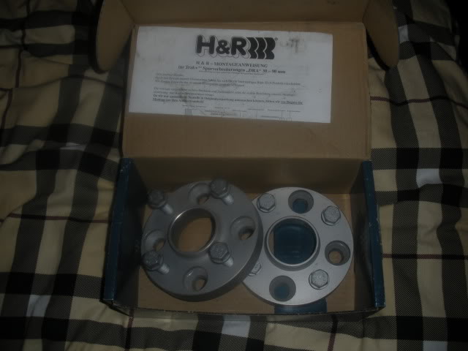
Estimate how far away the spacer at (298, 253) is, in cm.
52.2
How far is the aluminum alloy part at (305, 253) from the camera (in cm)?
52.2
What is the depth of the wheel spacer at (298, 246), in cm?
52.2
